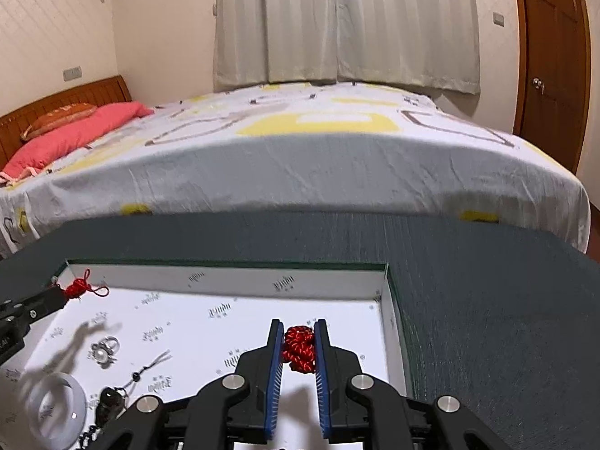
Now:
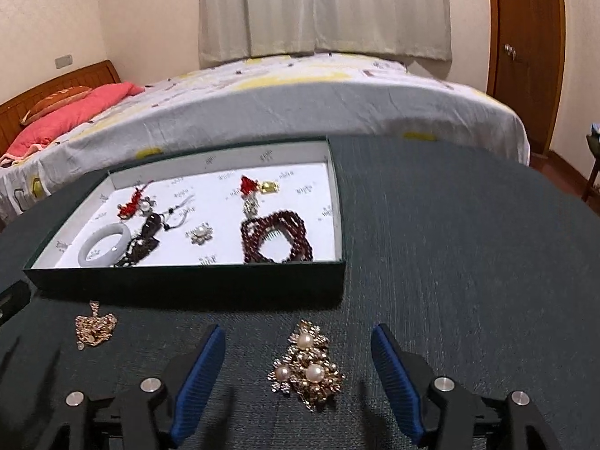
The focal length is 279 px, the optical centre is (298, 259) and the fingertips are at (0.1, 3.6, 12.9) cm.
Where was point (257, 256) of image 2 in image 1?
out of view
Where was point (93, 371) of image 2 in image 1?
out of view
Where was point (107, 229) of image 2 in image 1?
[59, 378]
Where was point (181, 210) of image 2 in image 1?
[150, 380]
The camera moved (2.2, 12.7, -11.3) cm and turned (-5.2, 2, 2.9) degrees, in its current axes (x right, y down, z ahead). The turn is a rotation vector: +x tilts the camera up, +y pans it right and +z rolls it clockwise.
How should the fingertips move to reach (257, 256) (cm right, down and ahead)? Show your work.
In image 1: out of view, so can't triangulate
Estimated depth ≈ 20.5 cm
Right of the camera = (x − centre x) × depth ÷ focal length = (257 − 298) × 20.5 ÷ 279 = -3.0 cm
Down from the camera = (y − centre y) × depth ÷ focal length = (256 − 259) × 20.5 ÷ 279 = -0.2 cm
From the fingertips = (right, down, depth) − fingertips = (-3.0, -0.2, 20.5) − (0.1, 3.6, 12.9) = (-3.1, -3.8, 7.6) cm
Would closing now pinch that exact spot? no
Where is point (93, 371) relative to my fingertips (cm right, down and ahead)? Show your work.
In image 1: out of view, so can't triangulate
Estimated depth ≈ 14.9 cm
Right of the camera ≈ -14.8 cm
Down from the camera ≈ 8.1 cm
From the fingertips = (right, down, depth) − fingertips = (-14.8, 8.1, 14.9) − (0.1, 3.6, 12.9) = (-14.9, 4.5, 2.0) cm
Would closing now pinch that exact spot? no
